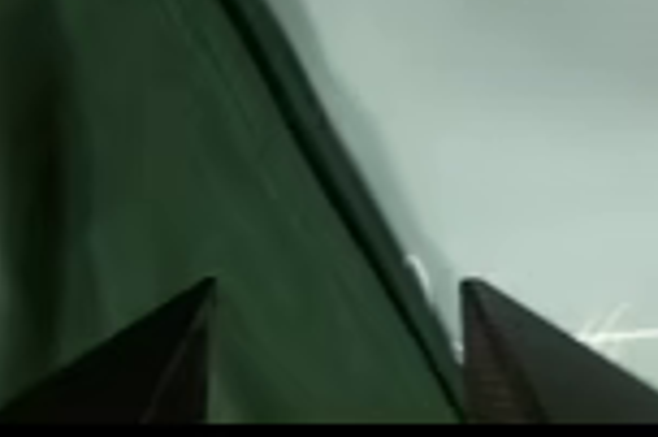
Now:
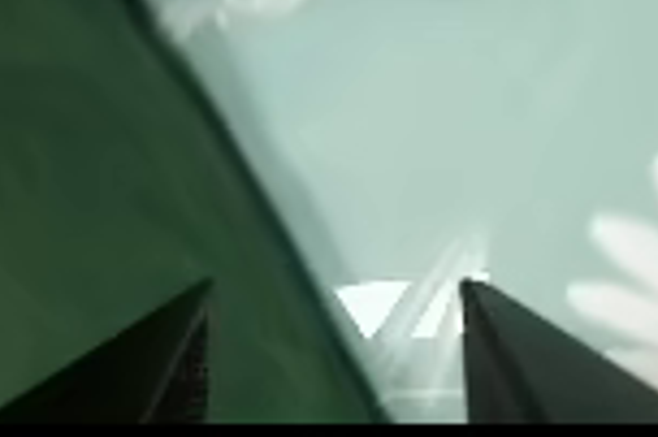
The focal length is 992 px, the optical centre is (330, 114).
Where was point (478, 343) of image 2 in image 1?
on the gripper
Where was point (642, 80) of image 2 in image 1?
out of view
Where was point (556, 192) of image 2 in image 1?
out of view
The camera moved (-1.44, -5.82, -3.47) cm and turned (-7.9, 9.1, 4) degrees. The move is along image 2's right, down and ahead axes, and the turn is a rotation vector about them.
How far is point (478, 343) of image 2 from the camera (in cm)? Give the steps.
In image 1: it moves with the camera, so can't triangulate
Estimated depth ≈ 18.1 cm
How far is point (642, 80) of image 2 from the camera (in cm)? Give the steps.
In image 1: out of view, so can't triangulate
Estimated depth ≈ 20.6 cm
